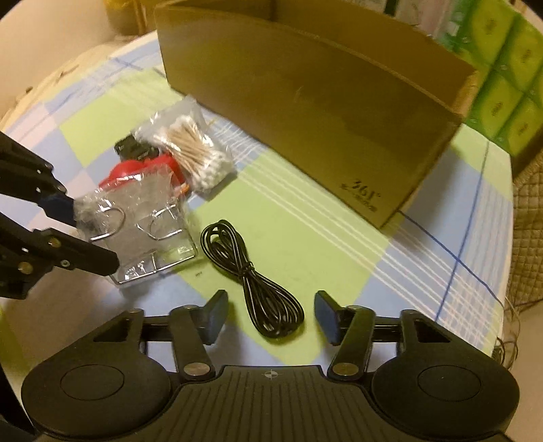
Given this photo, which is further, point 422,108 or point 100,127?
point 100,127

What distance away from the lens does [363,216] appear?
0.218 metres

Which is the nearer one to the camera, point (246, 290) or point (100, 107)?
point (246, 290)

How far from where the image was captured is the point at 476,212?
9.30 inches

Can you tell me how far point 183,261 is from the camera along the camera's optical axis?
18.2cm

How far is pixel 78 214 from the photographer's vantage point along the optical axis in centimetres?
12.8

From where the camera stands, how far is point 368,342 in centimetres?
6.9

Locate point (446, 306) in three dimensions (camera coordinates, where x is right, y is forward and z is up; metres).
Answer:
(0.158, 0.183, -0.064)

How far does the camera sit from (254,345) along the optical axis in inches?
6.39

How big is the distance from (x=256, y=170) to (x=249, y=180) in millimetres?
14

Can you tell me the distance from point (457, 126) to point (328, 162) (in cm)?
11.2

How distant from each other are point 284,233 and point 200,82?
19.4 cm

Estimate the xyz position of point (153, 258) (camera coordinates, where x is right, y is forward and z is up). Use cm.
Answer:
(-8.3, 16.5, -1.6)

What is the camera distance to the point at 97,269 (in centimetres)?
12.1

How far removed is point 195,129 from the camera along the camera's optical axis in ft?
0.695

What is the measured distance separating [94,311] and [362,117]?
0.791 feet

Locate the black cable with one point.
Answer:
[255,272]

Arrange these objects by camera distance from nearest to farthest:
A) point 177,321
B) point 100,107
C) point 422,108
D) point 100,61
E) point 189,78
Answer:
point 177,321 → point 422,108 → point 189,78 → point 100,107 → point 100,61
